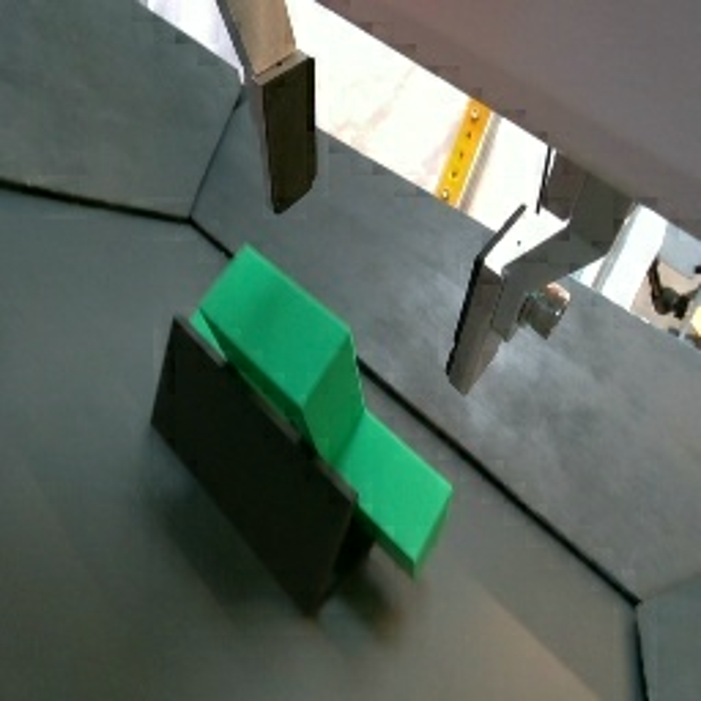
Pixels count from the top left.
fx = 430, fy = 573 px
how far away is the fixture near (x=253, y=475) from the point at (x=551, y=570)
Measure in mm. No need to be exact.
236 mm
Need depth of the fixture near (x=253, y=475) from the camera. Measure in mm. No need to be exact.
198 mm
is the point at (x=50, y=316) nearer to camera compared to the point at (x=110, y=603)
no
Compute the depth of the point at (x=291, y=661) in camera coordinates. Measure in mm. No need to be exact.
167 mm
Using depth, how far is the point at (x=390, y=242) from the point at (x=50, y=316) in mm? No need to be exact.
335 mm
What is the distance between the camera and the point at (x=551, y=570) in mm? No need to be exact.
309 mm
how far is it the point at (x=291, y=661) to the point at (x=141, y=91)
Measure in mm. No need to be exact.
513 mm
